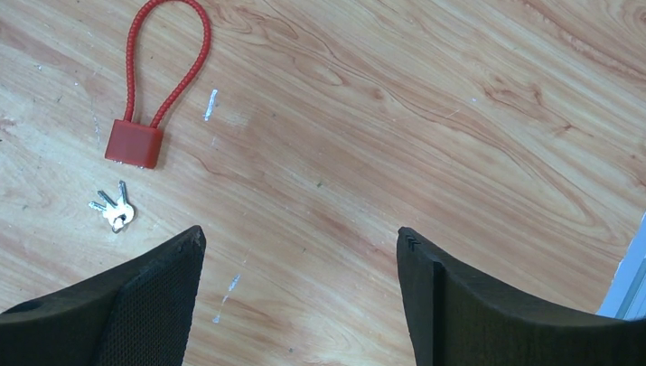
**Estimate the camera's range to the point at (23, 288). Measure in cm.**
29.1

**The point at (405, 178) is how far from the point at (509, 188)? Measure in cm.**
9.2

**Farther one, the point at (505, 72) or the point at (95, 347)?**
point at (505, 72)

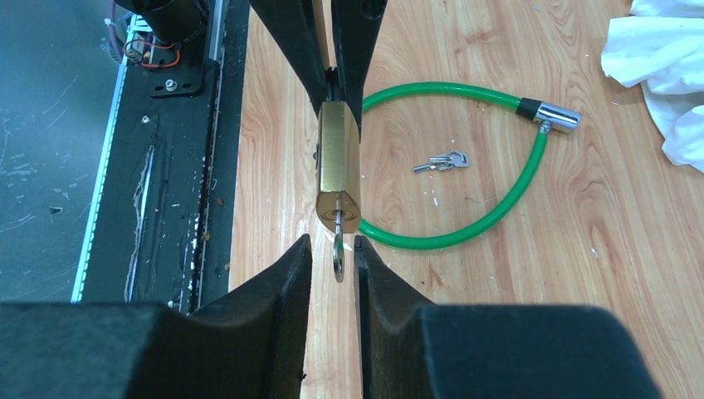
**Estimate the camera's range to the point at (411, 176). Measure in cm.**
37.2

**The point at (287, 341) is how far from the point at (320, 64)? Measure in cm.**
10.5

**Farther one, the point at (320, 64) or the point at (505, 338)?**
point at (320, 64)

